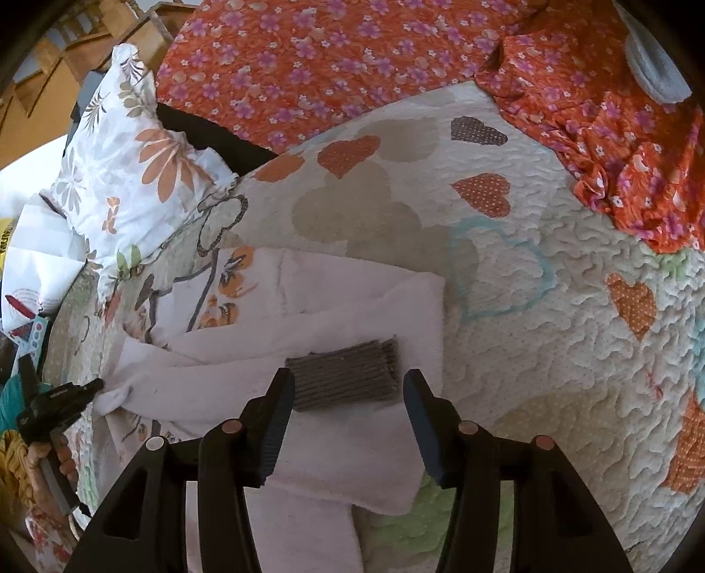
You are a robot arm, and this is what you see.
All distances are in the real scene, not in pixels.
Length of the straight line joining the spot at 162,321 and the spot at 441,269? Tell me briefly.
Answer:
Around 338 mm.
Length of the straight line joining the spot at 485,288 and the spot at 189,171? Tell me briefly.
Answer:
Around 451 mm.
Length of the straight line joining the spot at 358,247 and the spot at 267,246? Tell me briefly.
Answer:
Around 106 mm.
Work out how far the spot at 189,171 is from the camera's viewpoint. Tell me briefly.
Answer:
Roughly 353 mm.
